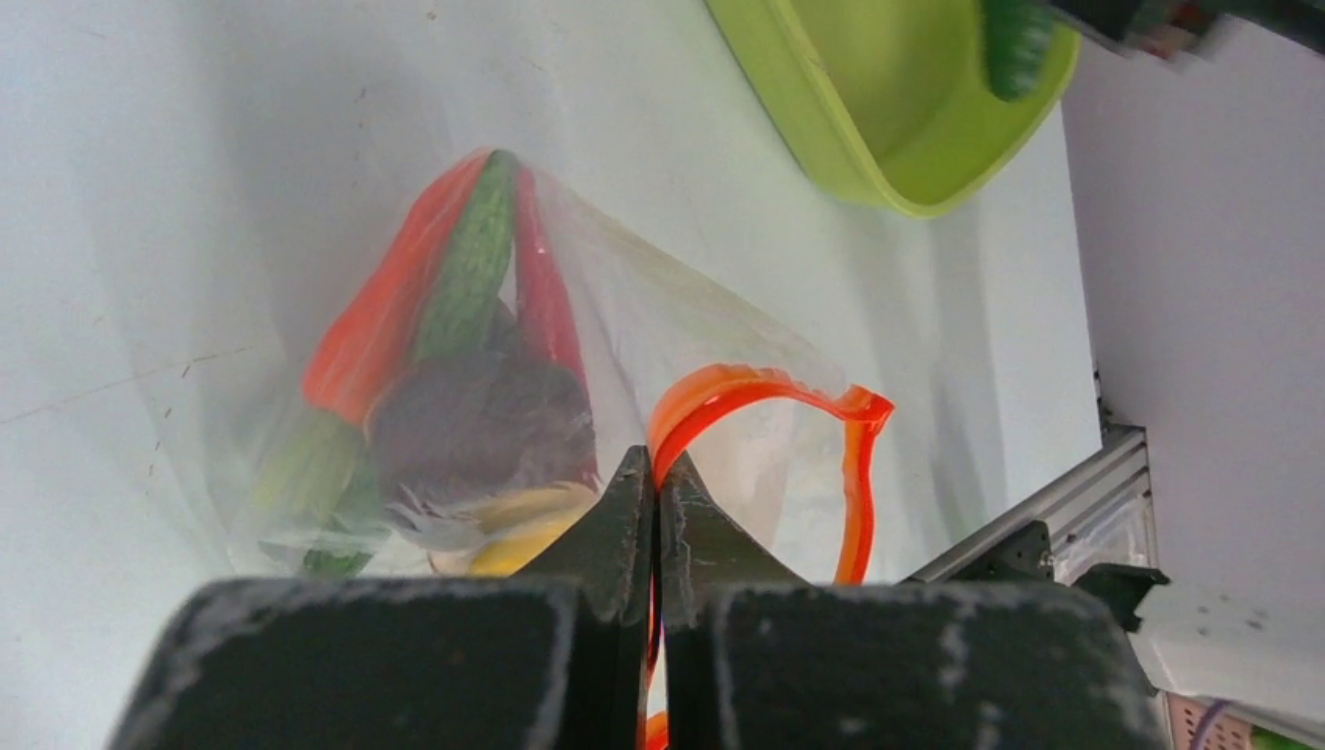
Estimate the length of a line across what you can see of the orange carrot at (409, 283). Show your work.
Physical size: about 13.1 cm
Opposite edges: (323, 409), (468, 199)
Apparent size = sqrt((468 - 323)^2 + (409 - 199)^2) = 255 px
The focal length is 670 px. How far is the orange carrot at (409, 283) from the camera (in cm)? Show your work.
Depth = focal length * physical size / apparent size = 670 * 13.1 / 255 = 34.4 cm
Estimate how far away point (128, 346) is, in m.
0.290
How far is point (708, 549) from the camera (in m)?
0.089
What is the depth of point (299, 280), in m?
0.323
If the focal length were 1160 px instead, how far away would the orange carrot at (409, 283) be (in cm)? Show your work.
Depth = focal length * physical size / apparent size = 1160 * 13.1 / 255 = 59.6 cm
